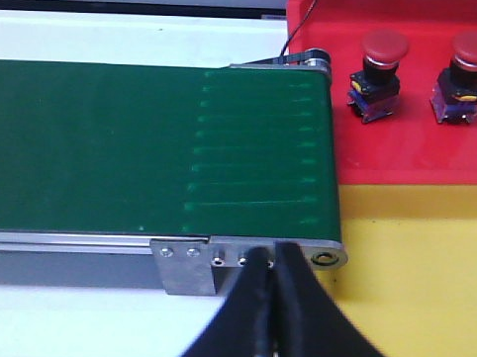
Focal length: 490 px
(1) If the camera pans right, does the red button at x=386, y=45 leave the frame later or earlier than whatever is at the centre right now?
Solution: later
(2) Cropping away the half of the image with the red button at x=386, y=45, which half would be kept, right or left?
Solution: left
